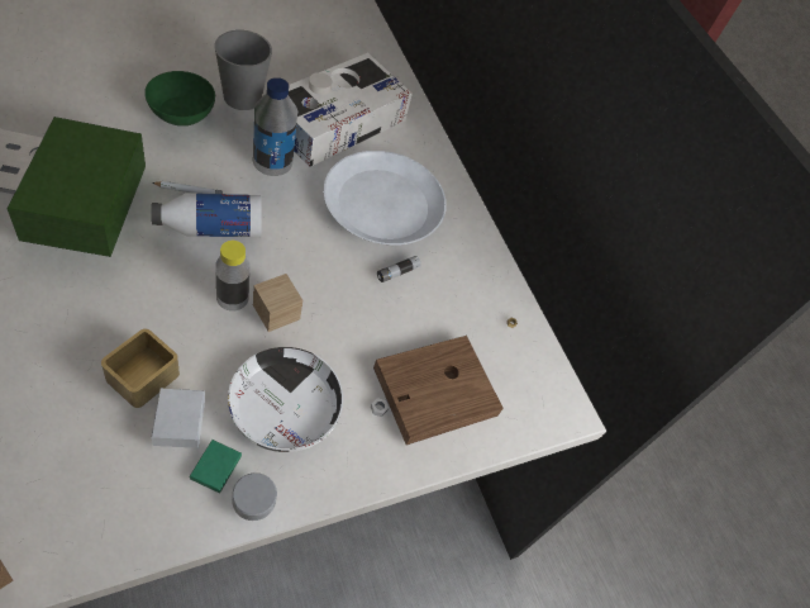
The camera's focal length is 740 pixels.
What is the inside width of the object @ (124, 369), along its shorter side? 2.0in
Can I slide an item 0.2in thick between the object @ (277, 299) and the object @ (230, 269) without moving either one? Yep
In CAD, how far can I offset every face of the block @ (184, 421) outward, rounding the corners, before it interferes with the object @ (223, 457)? 0.4in
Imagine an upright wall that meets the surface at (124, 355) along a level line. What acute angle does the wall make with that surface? 2 degrees
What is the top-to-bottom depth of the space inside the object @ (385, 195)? 0.7in
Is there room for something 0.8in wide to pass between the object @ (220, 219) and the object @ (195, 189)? Yep
